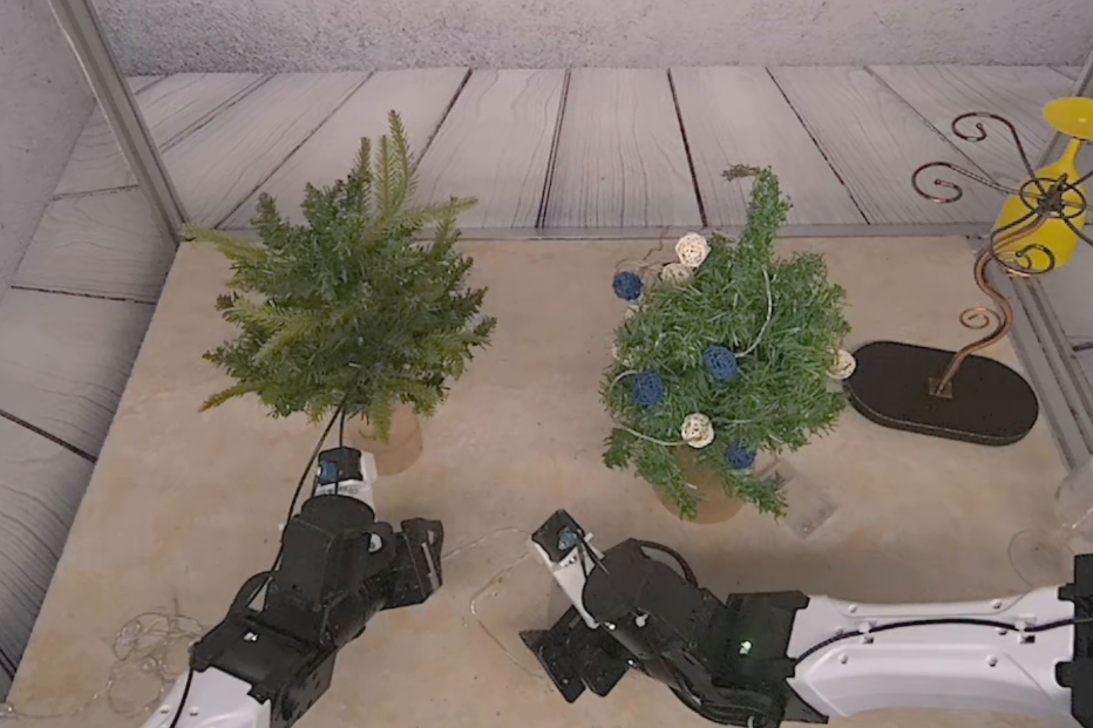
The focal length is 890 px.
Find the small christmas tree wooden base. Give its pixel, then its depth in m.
(697, 484), 0.835 m
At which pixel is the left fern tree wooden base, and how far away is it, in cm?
(358, 300), 72.2 cm
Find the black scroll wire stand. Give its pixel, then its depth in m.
(1052, 212), 0.822 m
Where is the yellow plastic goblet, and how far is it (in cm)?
(1040, 224), 84.0 cm
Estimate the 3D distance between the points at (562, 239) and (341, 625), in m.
0.703
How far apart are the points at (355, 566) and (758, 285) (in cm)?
39.2
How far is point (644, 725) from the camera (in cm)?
82.4
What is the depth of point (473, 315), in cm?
89.6
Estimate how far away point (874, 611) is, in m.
0.560
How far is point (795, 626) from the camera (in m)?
0.595
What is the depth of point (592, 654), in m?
0.724
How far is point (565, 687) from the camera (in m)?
0.737
